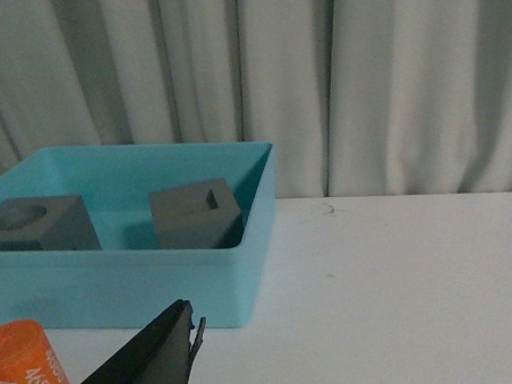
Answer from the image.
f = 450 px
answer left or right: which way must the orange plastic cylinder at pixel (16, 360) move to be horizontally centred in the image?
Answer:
Right
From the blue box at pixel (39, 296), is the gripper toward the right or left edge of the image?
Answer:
Right
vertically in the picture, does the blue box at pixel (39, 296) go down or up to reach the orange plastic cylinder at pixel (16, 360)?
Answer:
Down
